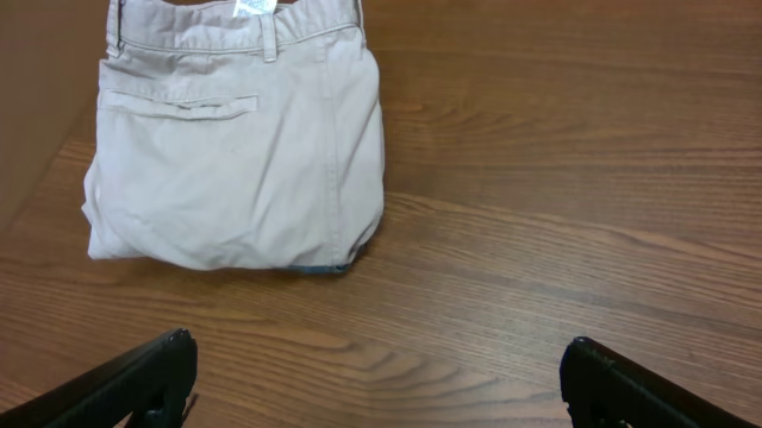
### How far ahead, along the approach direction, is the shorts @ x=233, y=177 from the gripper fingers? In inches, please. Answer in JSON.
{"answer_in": 9}

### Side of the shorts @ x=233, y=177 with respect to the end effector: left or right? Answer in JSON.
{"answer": "left"}

